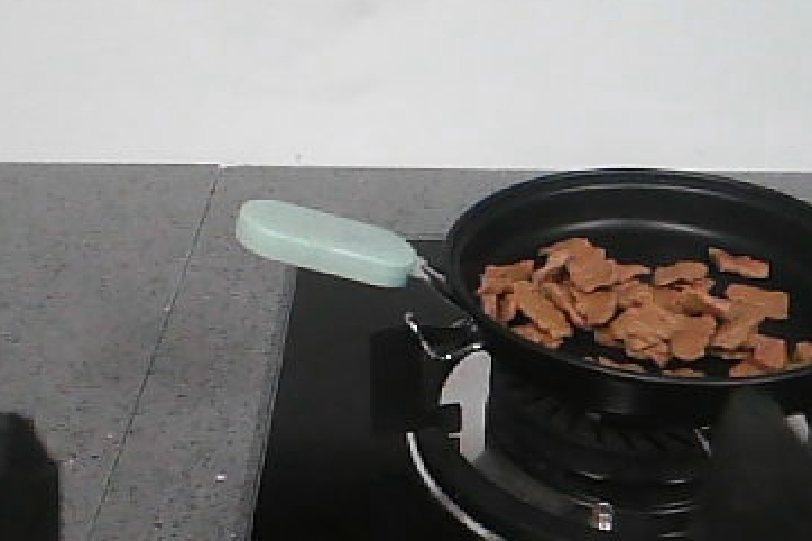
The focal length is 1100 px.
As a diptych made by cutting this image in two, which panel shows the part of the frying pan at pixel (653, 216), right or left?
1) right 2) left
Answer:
1
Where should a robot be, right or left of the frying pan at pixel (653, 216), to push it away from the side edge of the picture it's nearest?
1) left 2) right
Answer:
2
